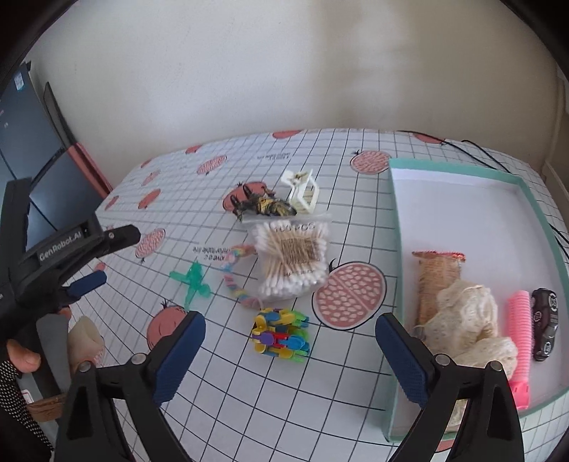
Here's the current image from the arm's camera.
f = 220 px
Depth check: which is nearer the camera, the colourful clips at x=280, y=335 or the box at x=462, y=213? The colourful clips.
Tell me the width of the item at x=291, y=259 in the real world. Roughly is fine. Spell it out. Six centimetres.
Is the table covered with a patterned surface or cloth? Yes, it is patterned.
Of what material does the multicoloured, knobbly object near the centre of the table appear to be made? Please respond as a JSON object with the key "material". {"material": "plastic"}
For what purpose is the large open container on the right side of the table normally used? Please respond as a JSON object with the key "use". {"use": "holding or storing items"}
